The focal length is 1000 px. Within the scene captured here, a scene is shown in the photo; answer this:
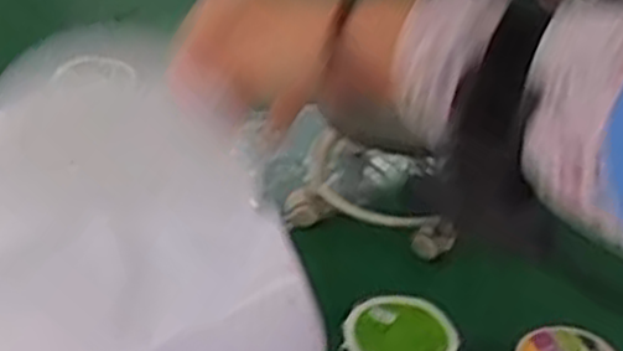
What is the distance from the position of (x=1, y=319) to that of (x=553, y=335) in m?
1.111

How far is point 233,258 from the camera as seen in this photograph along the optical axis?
0.518 metres

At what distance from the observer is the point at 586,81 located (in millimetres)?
387

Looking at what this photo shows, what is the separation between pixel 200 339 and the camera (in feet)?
1.680

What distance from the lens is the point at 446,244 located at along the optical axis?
1.608 meters

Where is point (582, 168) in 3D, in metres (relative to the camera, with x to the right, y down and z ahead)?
(0.106, -0.003, 0.388)

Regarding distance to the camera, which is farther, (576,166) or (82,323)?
(82,323)

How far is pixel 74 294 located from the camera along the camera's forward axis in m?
0.505

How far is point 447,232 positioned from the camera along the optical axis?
159.2 centimetres

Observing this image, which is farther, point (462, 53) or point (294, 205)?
point (294, 205)

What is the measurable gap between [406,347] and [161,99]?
982 mm

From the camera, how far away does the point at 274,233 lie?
0.520m

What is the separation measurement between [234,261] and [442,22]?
176 millimetres

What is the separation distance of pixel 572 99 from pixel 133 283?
0.245 meters

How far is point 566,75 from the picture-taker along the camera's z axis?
39.0 cm

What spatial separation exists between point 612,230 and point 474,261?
1253 millimetres

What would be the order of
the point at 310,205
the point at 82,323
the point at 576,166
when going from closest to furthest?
the point at 576,166 → the point at 82,323 → the point at 310,205

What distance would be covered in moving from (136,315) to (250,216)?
0.077 meters

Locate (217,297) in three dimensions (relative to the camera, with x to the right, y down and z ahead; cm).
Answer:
(-4.9, 6.3, 51.6)

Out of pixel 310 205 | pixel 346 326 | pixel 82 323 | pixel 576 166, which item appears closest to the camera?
pixel 576 166

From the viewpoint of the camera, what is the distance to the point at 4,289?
1.635 ft

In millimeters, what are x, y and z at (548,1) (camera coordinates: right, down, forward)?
(649, -476, 2735)

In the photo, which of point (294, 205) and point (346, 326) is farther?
point (294, 205)
